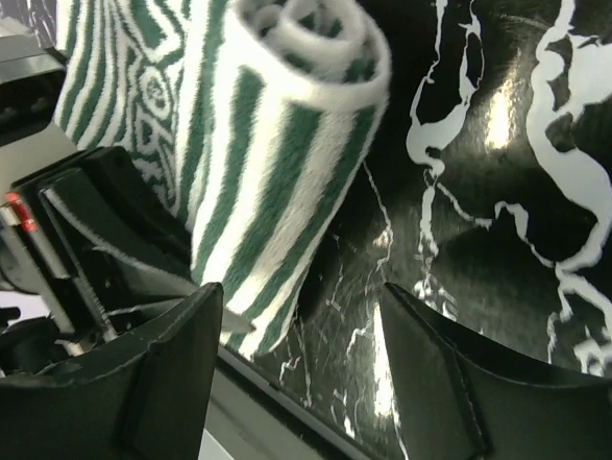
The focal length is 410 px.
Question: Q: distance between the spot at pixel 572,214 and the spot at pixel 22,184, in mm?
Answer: 220

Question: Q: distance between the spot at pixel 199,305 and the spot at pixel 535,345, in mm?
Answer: 111

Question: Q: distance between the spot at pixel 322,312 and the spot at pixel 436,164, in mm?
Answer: 108

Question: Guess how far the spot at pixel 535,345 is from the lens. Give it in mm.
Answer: 135

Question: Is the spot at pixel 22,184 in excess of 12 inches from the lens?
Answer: No.

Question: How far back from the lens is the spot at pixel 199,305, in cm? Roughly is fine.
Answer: 12

